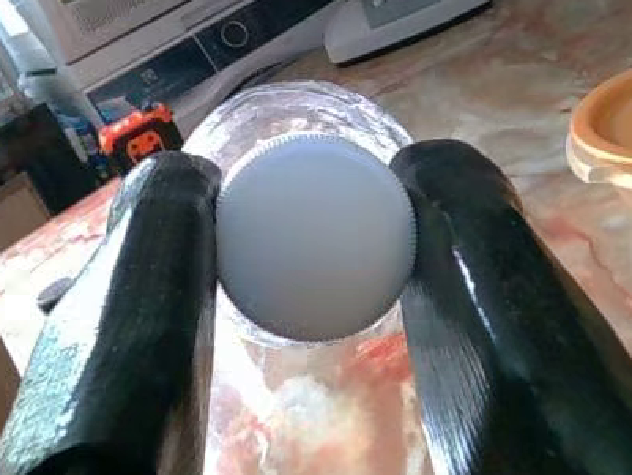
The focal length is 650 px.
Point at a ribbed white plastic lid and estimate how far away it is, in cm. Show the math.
Location: (314, 213)
Edges: (316, 134), (316, 340)
Span in the image = 340 - 134 = 206 px
True span: about 2.8 cm
Distance = focal length * true span / span in the image = 650 * 2.8 / 206 = 8.8 cm
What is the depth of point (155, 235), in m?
0.07
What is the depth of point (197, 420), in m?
0.07
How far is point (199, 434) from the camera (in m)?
0.07
